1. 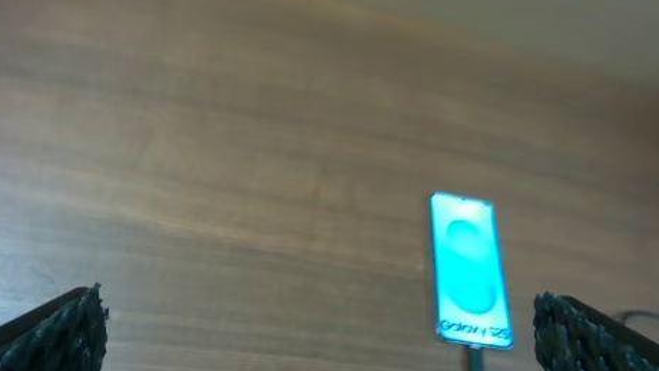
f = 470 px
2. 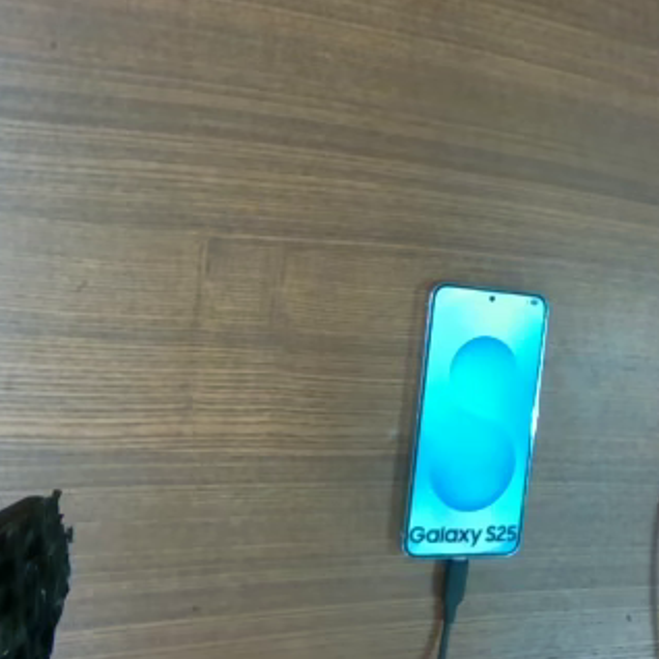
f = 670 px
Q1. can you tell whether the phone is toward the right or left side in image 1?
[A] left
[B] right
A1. B

